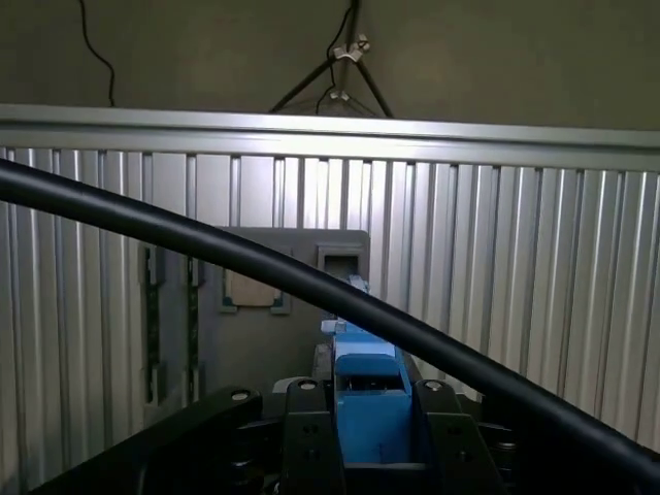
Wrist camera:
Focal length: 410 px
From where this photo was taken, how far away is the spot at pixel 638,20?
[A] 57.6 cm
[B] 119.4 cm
B
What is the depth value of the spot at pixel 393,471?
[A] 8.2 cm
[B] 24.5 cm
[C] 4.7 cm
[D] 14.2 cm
A
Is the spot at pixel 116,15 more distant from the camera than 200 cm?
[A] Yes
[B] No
B
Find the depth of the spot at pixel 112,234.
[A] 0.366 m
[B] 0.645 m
A
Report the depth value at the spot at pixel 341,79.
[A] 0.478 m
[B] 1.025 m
B
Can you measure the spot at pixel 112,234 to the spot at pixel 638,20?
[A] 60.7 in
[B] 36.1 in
A
